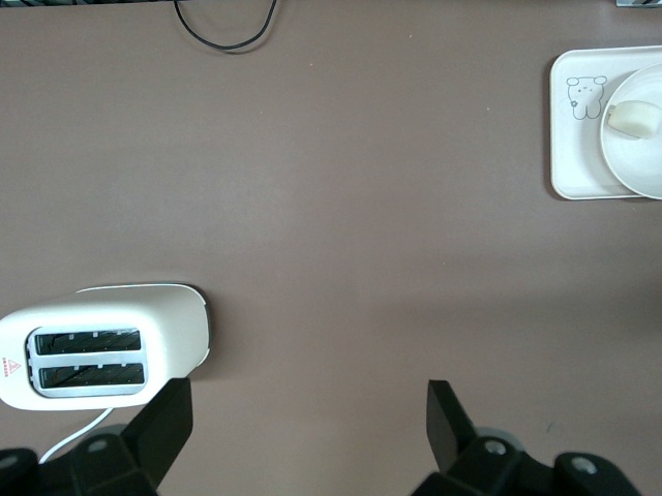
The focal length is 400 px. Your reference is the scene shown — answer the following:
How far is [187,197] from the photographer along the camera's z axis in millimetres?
620

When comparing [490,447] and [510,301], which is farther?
[510,301]

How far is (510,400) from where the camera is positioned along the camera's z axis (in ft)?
2.081

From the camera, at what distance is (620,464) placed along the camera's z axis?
25.15 inches

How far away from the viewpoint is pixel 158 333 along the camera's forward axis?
479 mm

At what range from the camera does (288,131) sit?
2.009 ft

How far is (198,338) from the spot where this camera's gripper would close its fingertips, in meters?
0.460

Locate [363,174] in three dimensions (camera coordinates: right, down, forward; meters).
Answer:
(0.045, -0.120, 0.615)

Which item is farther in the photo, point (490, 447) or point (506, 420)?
point (506, 420)

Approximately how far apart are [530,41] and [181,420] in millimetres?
689

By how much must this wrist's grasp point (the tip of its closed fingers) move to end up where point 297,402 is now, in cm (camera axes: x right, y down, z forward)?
(-4.8, 17.7, 47.4)

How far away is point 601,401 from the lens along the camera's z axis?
0.633 metres

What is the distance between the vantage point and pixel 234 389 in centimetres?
63.8

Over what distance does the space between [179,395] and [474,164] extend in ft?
1.885

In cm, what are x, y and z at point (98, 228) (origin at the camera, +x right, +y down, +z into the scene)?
(-37.0, -3.7, 62.5)

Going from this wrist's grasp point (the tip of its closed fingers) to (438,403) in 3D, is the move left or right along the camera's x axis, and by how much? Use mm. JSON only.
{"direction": "right", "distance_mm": 45}

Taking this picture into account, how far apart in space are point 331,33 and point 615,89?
0.438 m

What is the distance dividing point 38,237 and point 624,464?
1.000 meters

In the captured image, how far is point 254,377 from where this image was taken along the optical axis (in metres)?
0.637

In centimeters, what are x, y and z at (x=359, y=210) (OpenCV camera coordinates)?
(3.9, -6.5, 61.9)

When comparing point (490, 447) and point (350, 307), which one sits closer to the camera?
point (490, 447)

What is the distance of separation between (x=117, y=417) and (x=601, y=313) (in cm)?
78.9

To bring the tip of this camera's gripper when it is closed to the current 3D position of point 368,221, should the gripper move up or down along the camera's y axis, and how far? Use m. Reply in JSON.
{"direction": "up", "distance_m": 0.110}

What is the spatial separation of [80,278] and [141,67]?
34.2cm

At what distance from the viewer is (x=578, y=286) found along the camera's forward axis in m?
0.621
